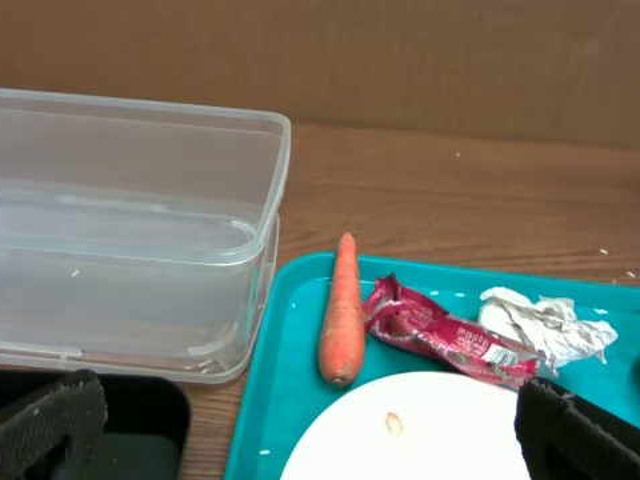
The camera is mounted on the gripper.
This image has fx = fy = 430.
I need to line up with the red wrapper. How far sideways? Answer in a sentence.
The off-center distance of the red wrapper from the gripper centerline is 66 mm to the right.
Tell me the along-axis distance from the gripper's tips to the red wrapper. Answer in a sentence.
Depth-wise, along the approach, the red wrapper lies in front of the fingers by 166 mm.
